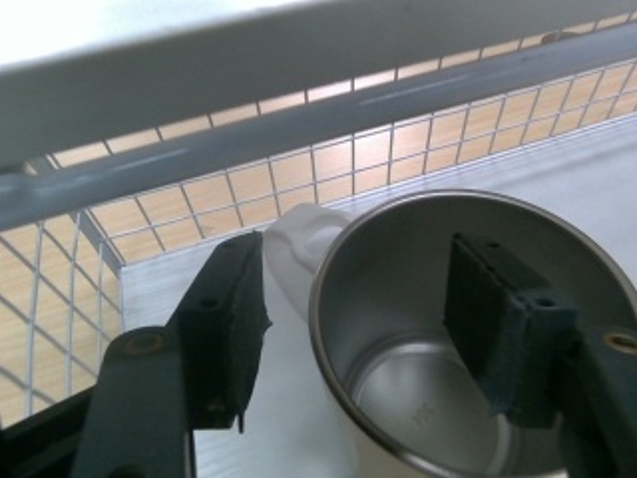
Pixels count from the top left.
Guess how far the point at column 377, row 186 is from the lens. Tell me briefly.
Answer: Maybe 30.2 cm.
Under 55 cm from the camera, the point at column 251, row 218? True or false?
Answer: true
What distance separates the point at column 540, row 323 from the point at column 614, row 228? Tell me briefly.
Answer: I'd say 23.4 cm.
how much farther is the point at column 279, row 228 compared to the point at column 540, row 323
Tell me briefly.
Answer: Just about 19.7 cm.
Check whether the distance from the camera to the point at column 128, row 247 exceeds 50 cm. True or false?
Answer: false
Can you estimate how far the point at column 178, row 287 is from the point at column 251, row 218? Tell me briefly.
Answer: I'd say 7.1 cm.
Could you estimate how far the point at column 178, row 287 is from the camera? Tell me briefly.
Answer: Looks like 25.0 cm.
